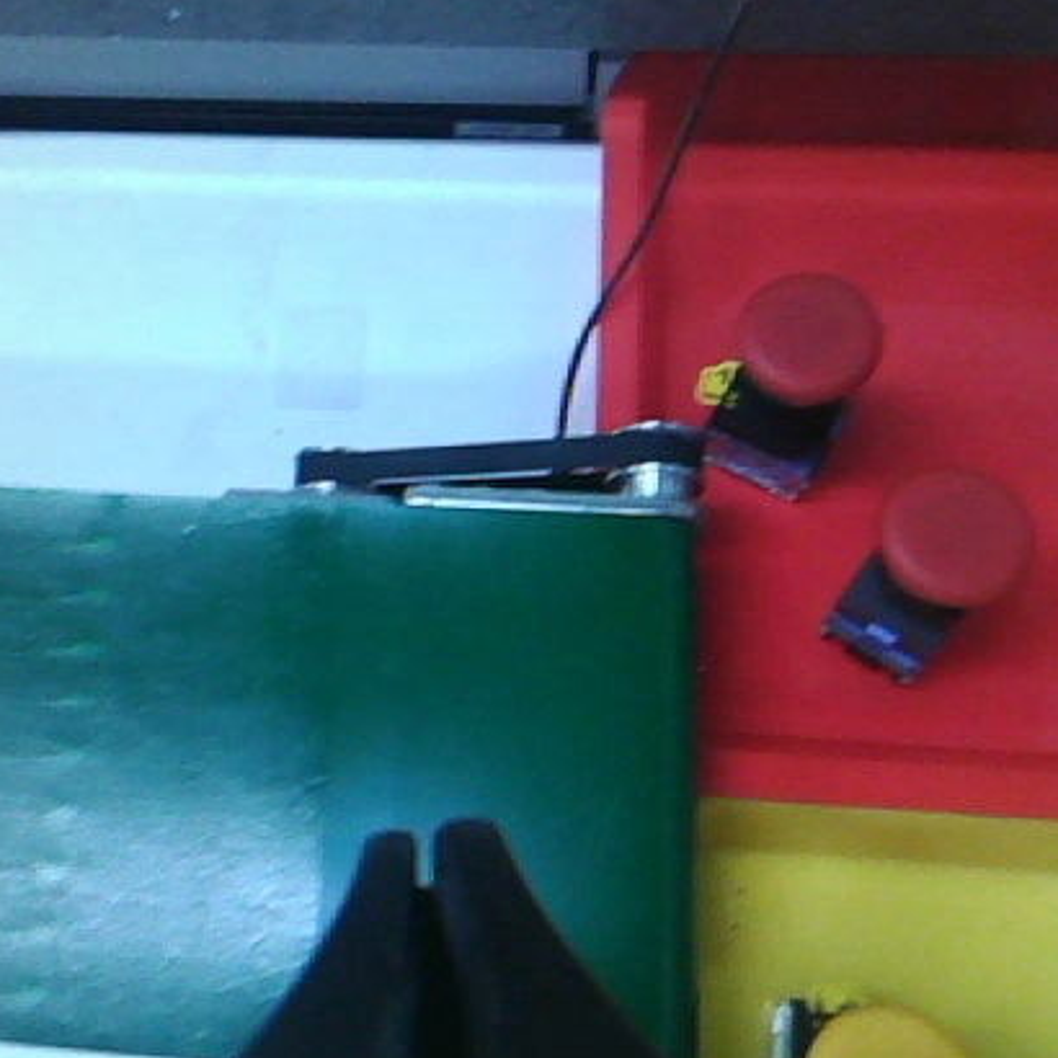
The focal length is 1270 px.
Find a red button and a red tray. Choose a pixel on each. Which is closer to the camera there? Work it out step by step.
Red button: pixel (808, 334), depth ≈ 34.2 cm
Red tray: pixel (1038, 218), depth ≈ 43.0 cm
Compare the depths: 34.2 < 43.0
Closer to the camera: red button
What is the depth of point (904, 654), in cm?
36.4
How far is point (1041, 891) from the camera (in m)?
0.362
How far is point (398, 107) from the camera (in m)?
0.462
